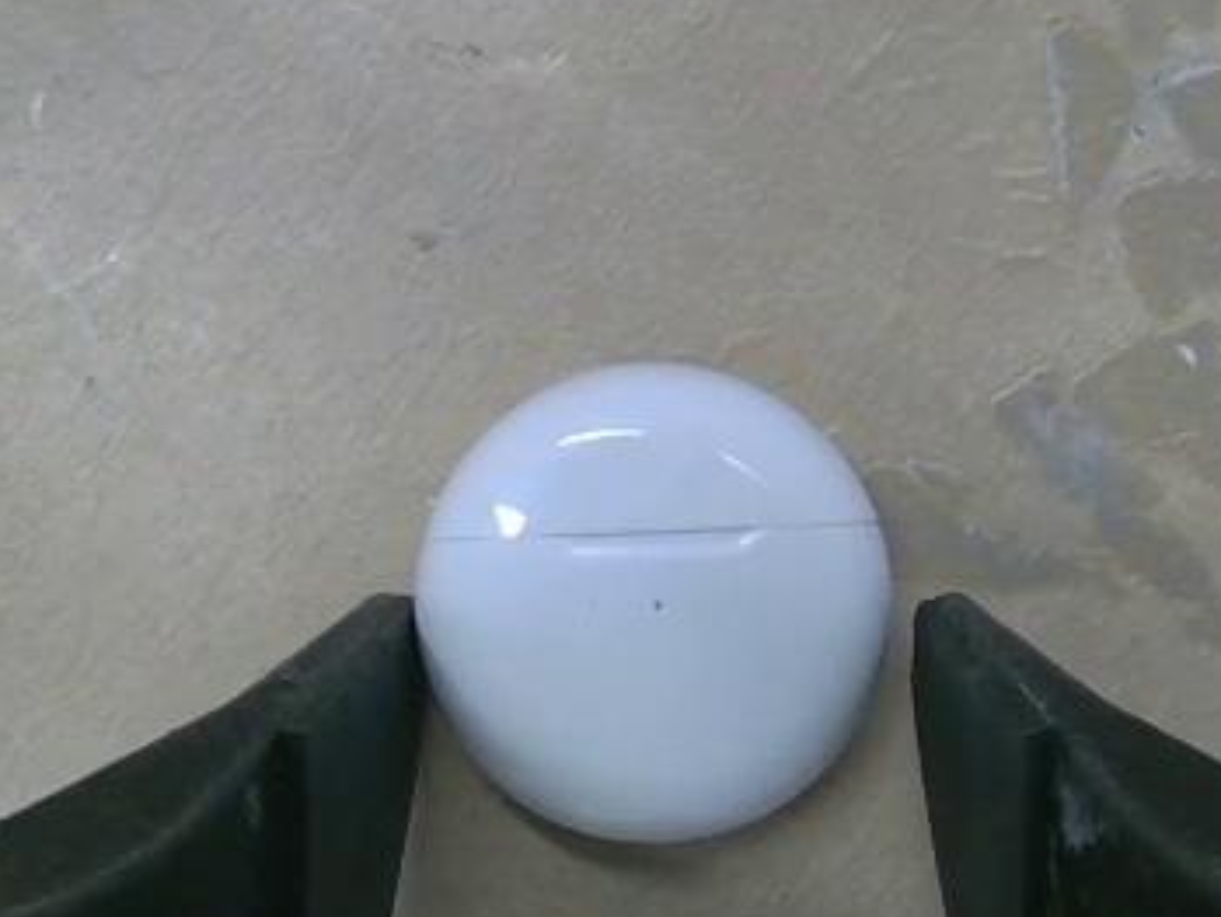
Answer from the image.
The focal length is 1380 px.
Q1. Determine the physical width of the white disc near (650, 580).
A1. 4.8 cm

